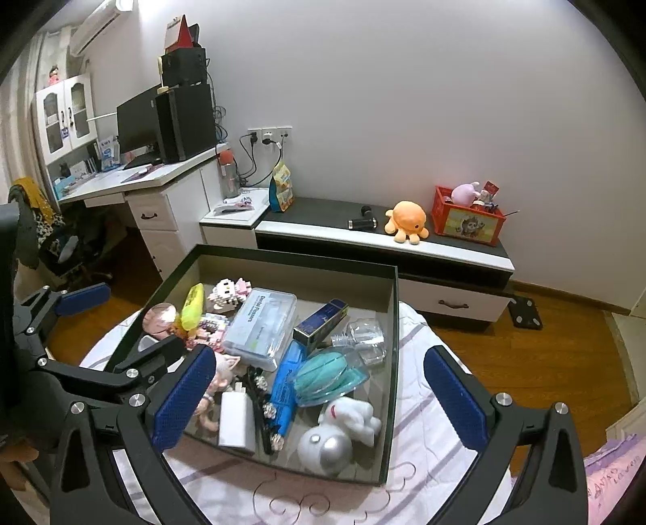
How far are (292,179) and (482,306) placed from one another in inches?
45.34

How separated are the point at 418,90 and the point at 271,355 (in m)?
1.169

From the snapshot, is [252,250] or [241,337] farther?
[252,250]

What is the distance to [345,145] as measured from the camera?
3.512ft

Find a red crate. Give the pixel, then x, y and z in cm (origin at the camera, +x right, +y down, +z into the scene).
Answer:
[468, 218], at (66.2, -25.7, 92.9)

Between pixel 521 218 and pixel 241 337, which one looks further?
pixel 521 218

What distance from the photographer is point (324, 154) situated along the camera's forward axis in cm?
112.6

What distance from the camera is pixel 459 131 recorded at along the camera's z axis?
2.842ft

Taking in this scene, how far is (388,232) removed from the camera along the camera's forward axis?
3.270 ft

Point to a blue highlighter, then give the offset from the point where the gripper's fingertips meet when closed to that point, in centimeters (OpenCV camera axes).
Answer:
(287, 388), offset (-3.0, 6.8, 8.7)

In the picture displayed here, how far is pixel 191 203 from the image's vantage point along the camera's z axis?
100.7cm

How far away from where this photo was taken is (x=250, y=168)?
48.90 inches

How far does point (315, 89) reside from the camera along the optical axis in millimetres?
909

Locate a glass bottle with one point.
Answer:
(363, 337)

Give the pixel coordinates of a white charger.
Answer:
(237, 420)

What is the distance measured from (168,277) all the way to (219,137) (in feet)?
3.976

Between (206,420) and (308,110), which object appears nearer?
(206,420)

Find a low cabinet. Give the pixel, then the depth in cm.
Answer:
(343, 238), 97.4 cm

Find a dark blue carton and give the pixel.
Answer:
(321, 323)

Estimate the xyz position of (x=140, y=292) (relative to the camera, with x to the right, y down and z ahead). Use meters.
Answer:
(-1.181, 0.103, 1.352)

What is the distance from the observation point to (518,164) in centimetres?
84.7

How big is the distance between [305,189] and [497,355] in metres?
1.324

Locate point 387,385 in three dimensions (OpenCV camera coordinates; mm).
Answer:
(62, 97, 203)
